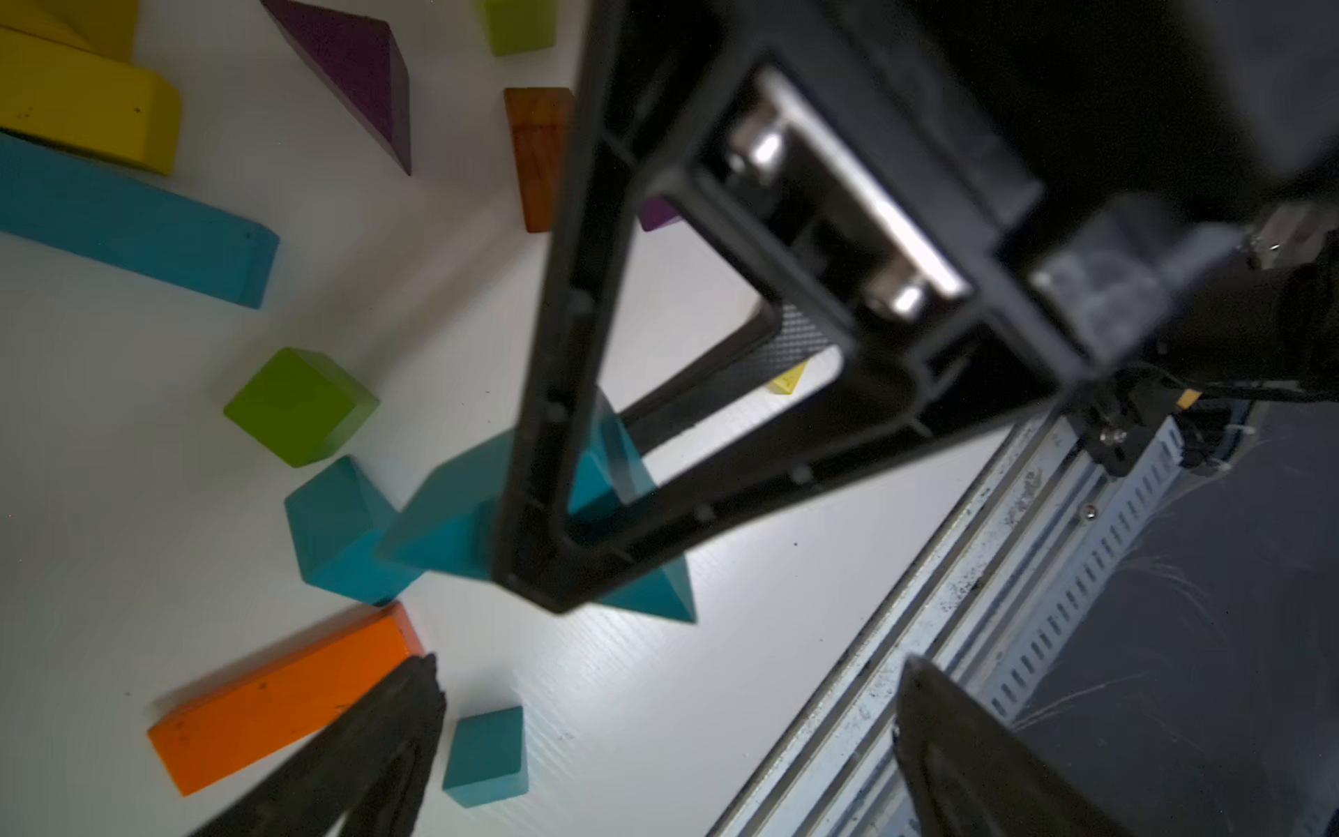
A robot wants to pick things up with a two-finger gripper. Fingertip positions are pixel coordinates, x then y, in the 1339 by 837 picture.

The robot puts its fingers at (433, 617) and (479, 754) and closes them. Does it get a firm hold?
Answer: No

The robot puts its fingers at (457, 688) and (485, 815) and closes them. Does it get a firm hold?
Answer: Yes

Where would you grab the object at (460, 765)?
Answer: [[425, 805], [563, 688]]

